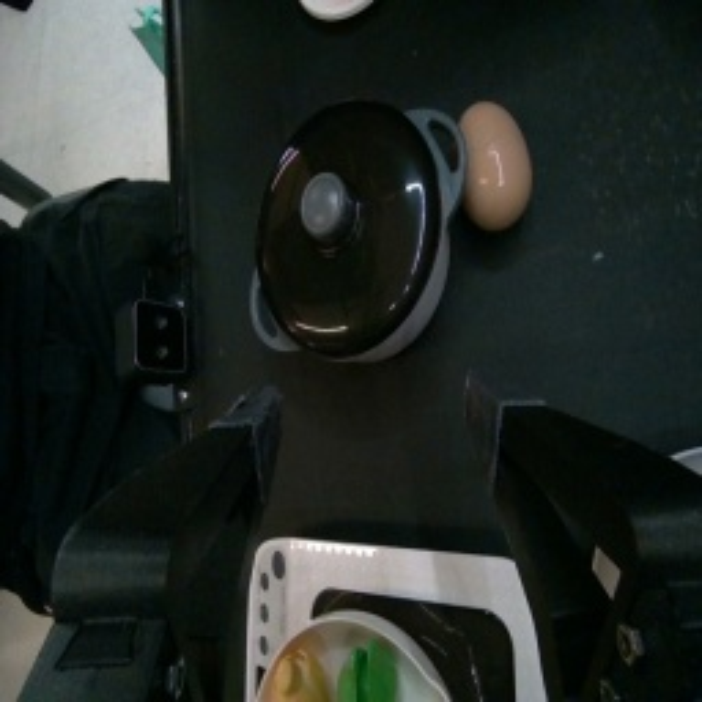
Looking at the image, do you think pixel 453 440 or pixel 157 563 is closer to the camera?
pixel 157 563

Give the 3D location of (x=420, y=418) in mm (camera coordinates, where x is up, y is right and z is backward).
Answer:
(-32, 41, -263)

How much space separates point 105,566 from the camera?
70 mm

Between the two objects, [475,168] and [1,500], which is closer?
[475,168]

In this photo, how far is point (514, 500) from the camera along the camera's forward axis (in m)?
0.118

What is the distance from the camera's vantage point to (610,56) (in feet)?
0.832

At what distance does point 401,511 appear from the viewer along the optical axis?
259 mm

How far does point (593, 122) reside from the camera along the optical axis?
0.824ft

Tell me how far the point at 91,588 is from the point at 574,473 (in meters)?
0.089

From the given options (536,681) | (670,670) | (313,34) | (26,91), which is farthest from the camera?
(26,91)

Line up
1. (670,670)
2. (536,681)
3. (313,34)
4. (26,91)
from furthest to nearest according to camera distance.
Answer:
(26,91)
(313,34)
(536,681)
(670,670)

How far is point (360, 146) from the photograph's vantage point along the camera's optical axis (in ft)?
0.751

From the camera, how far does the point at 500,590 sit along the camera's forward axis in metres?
0.230

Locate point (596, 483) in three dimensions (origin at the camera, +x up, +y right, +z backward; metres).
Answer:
(-0.019, 0.045, -0.080)

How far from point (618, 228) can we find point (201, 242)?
29.1 centimetres

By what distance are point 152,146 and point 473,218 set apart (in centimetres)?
128.1

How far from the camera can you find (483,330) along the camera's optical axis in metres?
0.257

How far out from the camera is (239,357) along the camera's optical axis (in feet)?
1.042

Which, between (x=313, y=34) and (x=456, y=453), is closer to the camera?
(x=456, y=453)

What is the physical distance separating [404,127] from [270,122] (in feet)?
0.507

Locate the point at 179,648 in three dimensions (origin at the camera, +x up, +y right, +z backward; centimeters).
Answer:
(-3.8, -3.0, -7.3)

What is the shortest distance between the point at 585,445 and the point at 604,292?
0.566 feet

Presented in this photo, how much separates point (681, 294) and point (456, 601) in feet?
0.560
